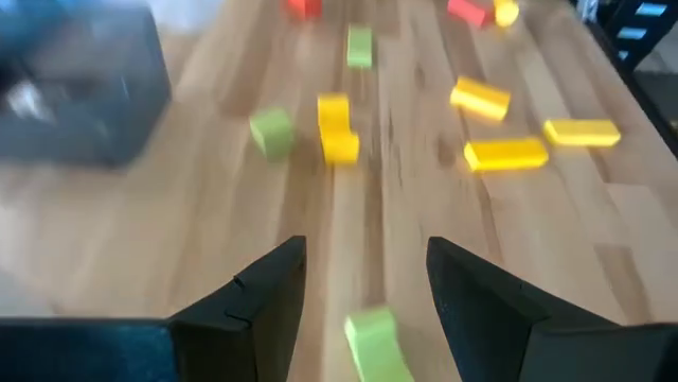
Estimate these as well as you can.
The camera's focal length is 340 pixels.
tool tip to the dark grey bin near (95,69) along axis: 30cm
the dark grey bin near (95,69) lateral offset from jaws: Left 28cm
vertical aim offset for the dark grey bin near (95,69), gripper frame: Up 6cm
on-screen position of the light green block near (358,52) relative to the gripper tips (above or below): Above
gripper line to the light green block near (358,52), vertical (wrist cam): Up 7cm
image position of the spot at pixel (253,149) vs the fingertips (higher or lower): Higher
